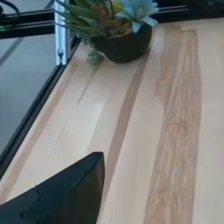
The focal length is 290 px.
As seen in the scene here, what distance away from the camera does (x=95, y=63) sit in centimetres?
48.1

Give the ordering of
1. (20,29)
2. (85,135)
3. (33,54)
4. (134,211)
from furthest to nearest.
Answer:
(33,54), (20,29), (85,135), (134,211)

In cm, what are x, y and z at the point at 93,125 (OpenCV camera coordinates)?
(-2.2, 1.8, 38.1)

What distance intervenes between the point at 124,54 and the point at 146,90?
0.075 meters

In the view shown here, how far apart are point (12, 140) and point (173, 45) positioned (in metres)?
0.280

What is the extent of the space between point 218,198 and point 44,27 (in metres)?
0.490

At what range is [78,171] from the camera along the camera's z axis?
3.45 inches

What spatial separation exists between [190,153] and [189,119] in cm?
5.1

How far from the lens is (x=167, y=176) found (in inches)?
11.60

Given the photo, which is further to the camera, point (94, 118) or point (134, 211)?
point (94, 118)

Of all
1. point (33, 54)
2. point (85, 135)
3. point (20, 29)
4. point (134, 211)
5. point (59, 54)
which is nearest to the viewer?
point (134, 211)

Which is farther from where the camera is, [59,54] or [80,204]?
[59,54]

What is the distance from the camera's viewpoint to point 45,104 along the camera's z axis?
1.453 feet

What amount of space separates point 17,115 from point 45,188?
1844 mm

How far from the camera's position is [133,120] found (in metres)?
0.367

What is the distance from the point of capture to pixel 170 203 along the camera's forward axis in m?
0.273

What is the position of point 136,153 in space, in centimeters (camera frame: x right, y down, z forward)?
(2.9, 4.8, 32.8)

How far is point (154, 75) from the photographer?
0.417 meters

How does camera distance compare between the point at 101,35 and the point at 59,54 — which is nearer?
the point at 101,35

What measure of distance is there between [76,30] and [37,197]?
0.386m

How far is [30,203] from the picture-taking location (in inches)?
2.73

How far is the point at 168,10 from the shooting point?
0.501 m

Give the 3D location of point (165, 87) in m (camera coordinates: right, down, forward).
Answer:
(0.075, -0.034, 0.392)
